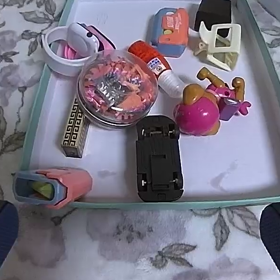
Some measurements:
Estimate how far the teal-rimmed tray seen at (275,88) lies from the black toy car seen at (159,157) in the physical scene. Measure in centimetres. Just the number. 14.0
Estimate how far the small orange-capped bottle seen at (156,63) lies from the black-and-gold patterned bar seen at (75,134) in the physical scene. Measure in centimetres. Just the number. 10.5
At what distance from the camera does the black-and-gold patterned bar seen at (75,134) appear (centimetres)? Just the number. 24.0
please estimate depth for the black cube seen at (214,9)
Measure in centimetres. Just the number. 32.4
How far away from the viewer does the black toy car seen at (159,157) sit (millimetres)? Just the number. 220
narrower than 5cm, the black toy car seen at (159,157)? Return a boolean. True
